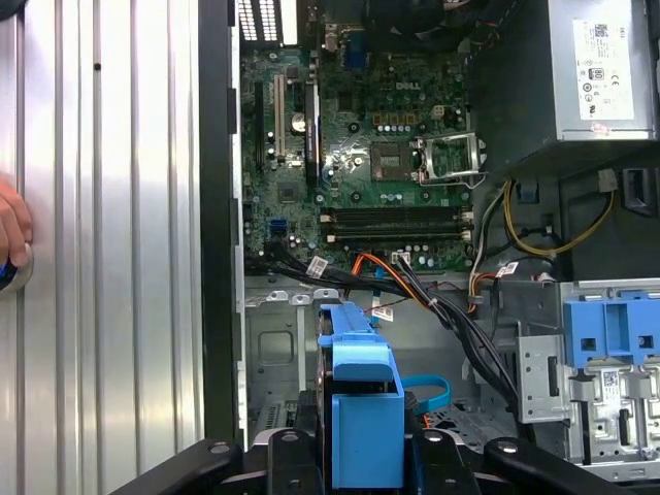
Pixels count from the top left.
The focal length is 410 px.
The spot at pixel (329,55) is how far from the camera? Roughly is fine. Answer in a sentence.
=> The spot at pixel (329,55) appears at a camera distance of 0.44 meters.
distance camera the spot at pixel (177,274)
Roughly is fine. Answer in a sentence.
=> The depth of the spot at pixel (177,274) is 0.43 meters.
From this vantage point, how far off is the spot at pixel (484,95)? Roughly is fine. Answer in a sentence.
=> The camera is separated from the spot at pixel (484,95) by 0.42 meters.
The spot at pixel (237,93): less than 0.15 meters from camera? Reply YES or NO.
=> NO
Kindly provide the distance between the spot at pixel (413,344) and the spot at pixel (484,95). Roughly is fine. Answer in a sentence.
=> Between the spot at pixel (413,344) and the spot at pixel (484,95), the distance is 0.27 meters.
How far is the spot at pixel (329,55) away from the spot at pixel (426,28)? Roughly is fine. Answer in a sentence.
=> Between the spot at pixel (329,55) and the spot at pixel (426,28), the distance is 0.11 meters.
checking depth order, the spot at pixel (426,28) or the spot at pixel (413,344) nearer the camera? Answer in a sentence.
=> Checking the spot at pixel (426,28) against the spot at pixel (413,344), the one with less depth is the spot at pixel (426,28).
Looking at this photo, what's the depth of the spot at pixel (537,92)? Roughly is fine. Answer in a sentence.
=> The z-distance from the camera to the spot at pixel (537,92) is 0.32 meters.
